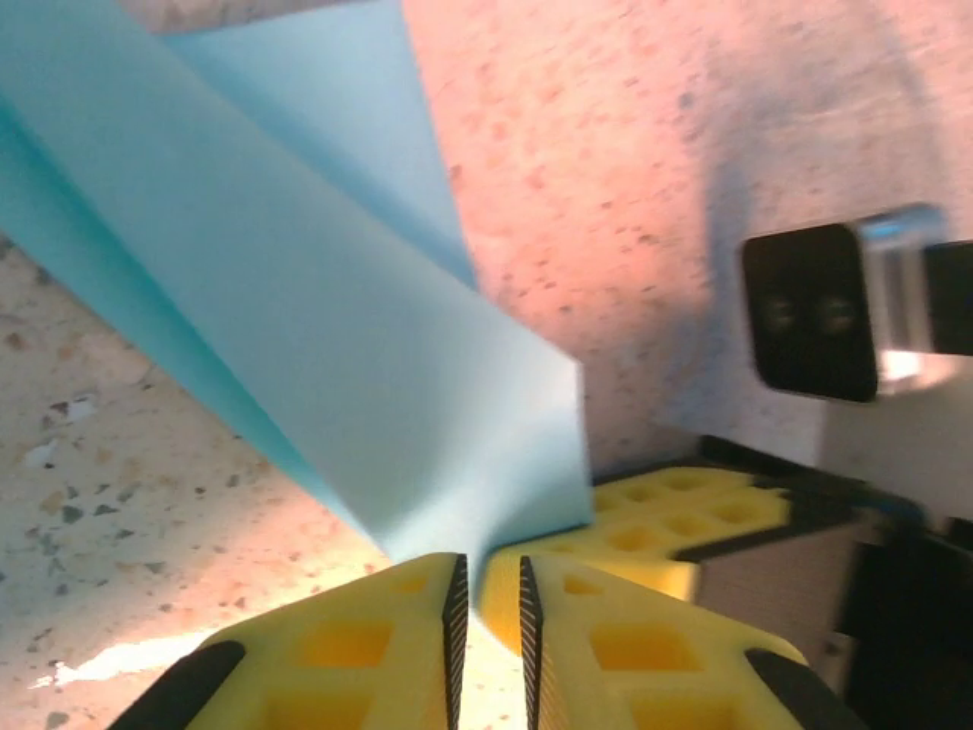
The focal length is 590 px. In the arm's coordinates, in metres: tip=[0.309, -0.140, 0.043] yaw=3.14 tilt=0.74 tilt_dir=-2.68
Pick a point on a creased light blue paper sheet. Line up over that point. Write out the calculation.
Creased light blue paper sheet: pixel (417, 399)
Where the gripper would land: (419, 532)
Offset right in the picture ≈ 0.000 m
Offset up in the picture ≈ 0.026 m
Picture right, in the arm's axes = (cos(yaw), sin(yaw)) = (cos(3.14), sin(3.14)) = (-1.000, 0.002)
Picture up, in the arm's axes = (-sin(yaw), cos(yaw)) = (-0.002, -1.000)
Move = offset right × picture right + offset up × picture up = 0.000 × (-1.000, 0.002) + 0.026 × (-0.002, -1.000) = (0.000, -0.026) m
Goal = tip + move = (0.309, -0.140) + (0.000, -0.026) = (0.309, -0.166) m
Distance to move = √(0.000² + (-0.026)²) = 0.026 m
Lined up to begin with (within 0.02 m)? 0.026 ≥ 0.02, so no
